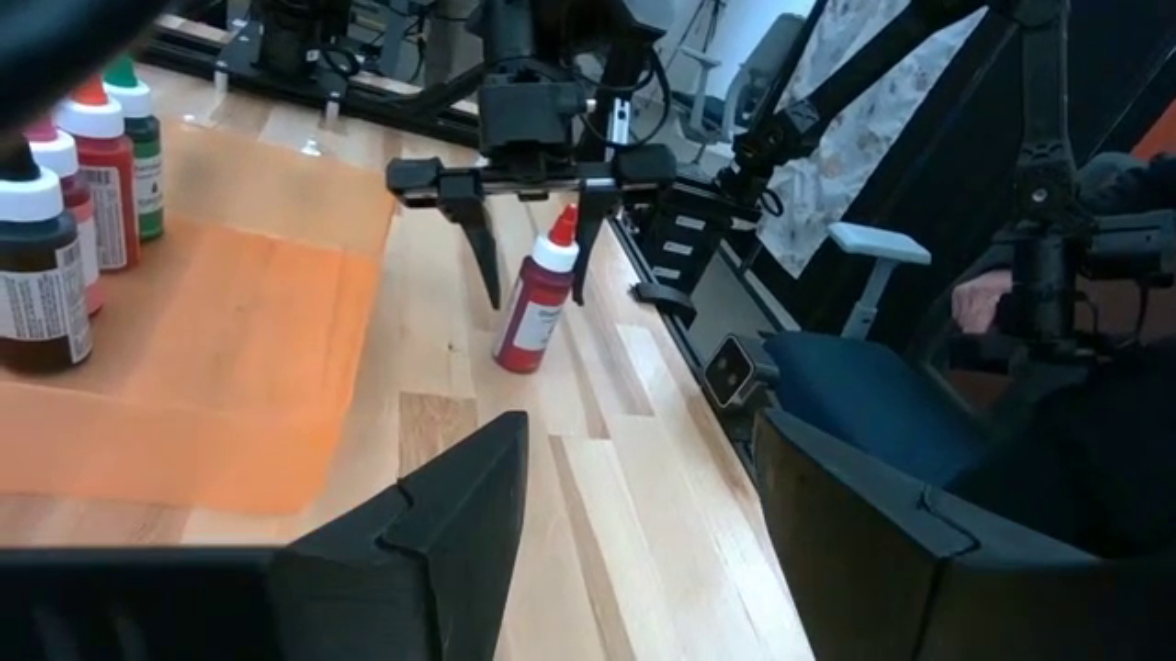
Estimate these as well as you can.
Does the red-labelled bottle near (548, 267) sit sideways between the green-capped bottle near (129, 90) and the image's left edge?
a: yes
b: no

b

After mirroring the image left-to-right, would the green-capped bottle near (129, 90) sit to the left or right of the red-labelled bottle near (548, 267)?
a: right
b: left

a

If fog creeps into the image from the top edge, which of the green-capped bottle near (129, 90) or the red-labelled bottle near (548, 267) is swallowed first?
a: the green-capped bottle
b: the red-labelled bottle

a

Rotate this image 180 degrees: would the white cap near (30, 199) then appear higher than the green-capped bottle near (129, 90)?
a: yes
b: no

a

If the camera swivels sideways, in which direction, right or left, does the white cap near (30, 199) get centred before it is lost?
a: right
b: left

b

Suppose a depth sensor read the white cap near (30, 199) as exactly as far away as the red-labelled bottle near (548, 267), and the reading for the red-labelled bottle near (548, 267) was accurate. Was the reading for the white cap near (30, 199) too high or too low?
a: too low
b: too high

b

